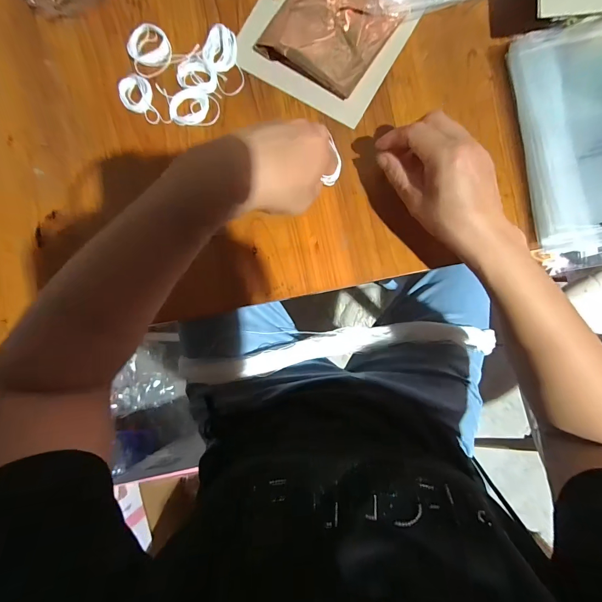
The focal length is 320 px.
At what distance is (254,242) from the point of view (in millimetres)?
345

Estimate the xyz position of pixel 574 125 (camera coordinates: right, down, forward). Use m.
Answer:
(0.259, -0.166, 0.304)

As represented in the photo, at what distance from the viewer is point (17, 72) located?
1.205 feet

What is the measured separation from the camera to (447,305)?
50.6 cm

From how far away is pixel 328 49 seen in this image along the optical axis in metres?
0.331

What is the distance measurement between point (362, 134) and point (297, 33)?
12.2cm

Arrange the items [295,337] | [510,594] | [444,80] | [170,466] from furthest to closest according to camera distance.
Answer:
[170,466] > [295,337] > [444,80] > [510,594]

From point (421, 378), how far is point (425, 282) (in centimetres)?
16.0

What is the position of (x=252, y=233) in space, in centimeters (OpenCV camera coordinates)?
(-5.2, -7.3, 34.5)

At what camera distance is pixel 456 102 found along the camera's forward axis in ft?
1.103

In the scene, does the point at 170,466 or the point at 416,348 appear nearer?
the point at 416,348

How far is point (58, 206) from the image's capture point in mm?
357

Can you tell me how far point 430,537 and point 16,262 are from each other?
1.569 feet

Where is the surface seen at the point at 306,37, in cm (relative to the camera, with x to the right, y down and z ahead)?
(0.5, -27.3, 33.3)

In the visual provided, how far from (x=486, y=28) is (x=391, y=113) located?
12.9 centimetres

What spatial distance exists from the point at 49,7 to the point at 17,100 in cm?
10.8

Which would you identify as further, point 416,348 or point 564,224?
point 416,348

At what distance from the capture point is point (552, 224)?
0.305m

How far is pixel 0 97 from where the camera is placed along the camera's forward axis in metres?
0.364

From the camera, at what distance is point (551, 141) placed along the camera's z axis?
11.98 inches

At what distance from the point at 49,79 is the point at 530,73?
0.516 m

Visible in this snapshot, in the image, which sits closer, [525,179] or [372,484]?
[372,484]

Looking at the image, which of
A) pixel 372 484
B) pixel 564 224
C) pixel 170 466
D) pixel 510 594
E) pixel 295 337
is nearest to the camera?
pixel 510 594
